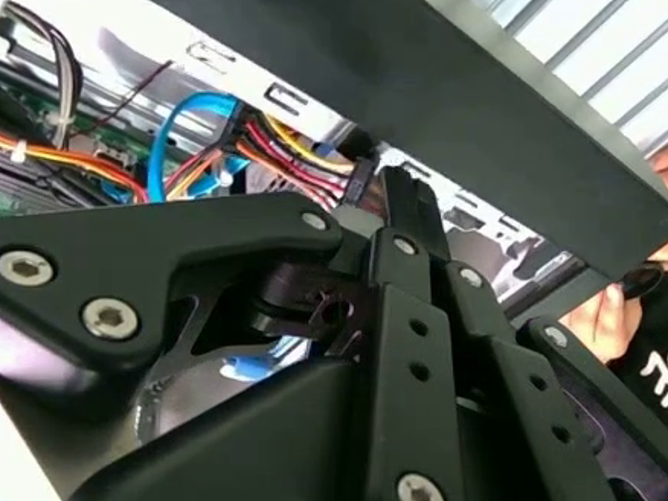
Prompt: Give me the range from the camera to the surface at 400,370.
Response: About 8.2 cm from the camera.

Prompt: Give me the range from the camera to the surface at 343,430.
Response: About 7.7 cm from the camera.

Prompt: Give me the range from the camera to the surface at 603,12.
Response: About 34.1 cm from the camera.

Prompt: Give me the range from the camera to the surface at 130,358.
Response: About 7.0 cm from the camera.

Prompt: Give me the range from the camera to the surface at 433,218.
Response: About 14.8 cm from the camera.

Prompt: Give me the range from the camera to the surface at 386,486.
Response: About 6.4 cm from the camera.

